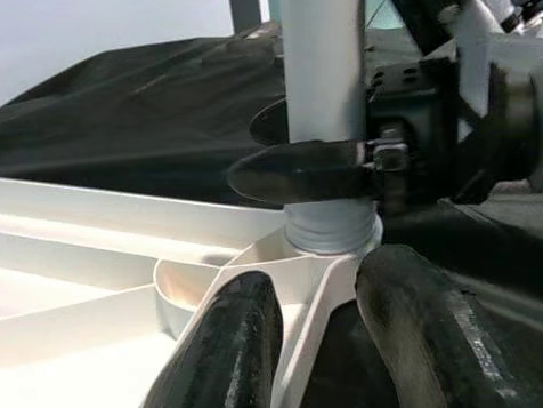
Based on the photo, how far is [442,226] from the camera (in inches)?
10.96

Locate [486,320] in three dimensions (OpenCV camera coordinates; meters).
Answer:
(0.032, 0.018, 0.068)

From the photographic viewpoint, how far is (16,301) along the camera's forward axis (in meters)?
0.253

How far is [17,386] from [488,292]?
235 millimetres

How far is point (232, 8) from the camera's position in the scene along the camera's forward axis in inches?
31.85

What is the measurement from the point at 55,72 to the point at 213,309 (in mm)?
604

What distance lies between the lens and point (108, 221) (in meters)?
0.283

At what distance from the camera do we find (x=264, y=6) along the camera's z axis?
85.2 cm

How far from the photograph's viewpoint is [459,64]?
0.183m

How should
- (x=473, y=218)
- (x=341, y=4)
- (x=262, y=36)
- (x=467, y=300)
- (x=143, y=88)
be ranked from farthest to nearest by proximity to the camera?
(x=262, y=36) > (x=143, y=88) > (x=473, y=218) > (x=341, y=4) > (x=467, y=300)

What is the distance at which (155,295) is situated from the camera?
213 millimetres

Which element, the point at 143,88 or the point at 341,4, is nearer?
the point at 341,4

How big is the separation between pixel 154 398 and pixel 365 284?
0.161 feet

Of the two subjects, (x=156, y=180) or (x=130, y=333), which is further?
(x=156, y=180)

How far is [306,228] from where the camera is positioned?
217mm

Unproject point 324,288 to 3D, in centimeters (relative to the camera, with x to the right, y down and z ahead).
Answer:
(2.4, 3.7, 20.3)

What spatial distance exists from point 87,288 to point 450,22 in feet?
0.714

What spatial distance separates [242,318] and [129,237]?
21.9cm

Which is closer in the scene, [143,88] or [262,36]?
[143,88]

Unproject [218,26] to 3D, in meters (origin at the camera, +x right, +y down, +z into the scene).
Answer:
(-0.088, -0.297, 0.800)

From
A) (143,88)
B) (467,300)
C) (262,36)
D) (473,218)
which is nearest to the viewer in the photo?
(467,300)

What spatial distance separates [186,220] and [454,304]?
0.208 metres

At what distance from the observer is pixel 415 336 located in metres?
0.069
